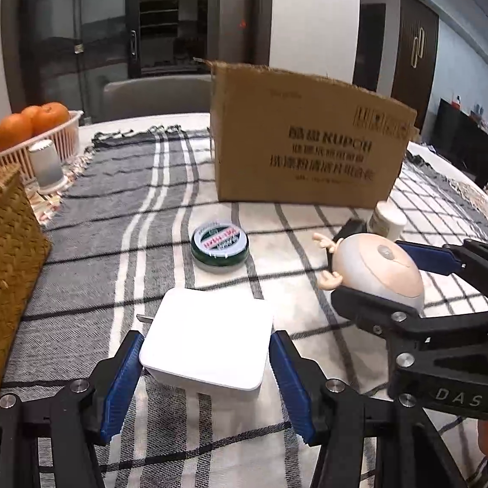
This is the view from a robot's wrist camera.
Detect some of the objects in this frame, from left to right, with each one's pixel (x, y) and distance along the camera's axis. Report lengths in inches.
1. orange fruit: [30, 111], 12.8 in
2. white cylindrical bottle: [45, 159], 11.4 in
3. orange fruit: [50, 116], 12.5 in
4. gray chair: [178, 94], 24.0 in
5. brown cardboard box: [278, 136], 8.9 in
6. white cylindrical bottle: [386, 220], 8.5 in

